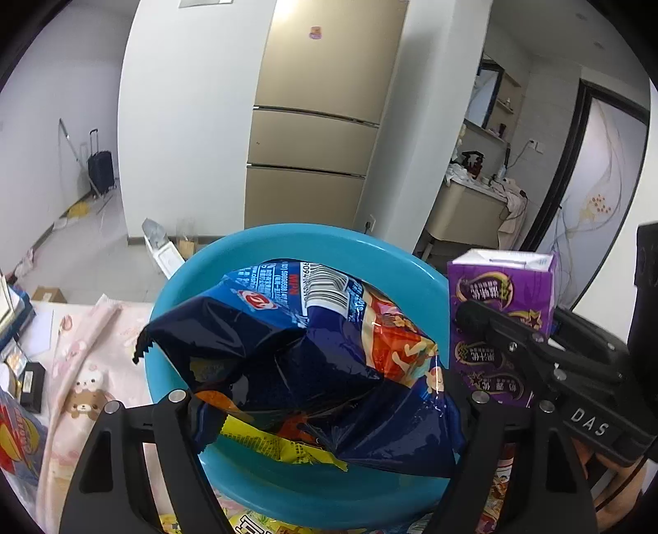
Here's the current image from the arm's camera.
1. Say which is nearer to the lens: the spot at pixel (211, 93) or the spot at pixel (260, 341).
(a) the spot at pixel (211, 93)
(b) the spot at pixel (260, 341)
b
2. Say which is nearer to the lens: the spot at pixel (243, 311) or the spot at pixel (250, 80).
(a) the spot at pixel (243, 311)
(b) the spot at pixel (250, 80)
a
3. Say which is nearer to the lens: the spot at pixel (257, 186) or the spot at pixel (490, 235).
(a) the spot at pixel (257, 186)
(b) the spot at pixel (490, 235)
a
